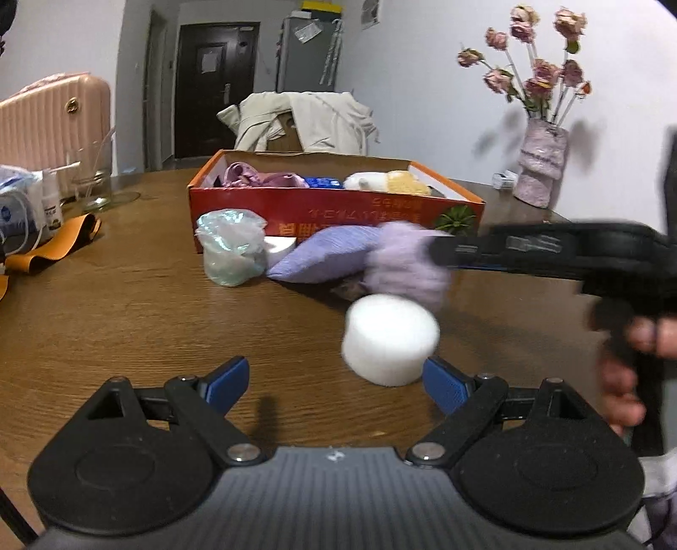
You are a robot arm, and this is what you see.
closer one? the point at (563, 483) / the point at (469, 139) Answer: point at (563, 483)
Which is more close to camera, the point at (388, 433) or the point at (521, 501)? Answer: point at (521, 501)
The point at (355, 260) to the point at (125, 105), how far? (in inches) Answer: 120.2
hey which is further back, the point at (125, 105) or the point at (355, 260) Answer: point at (125, 105)
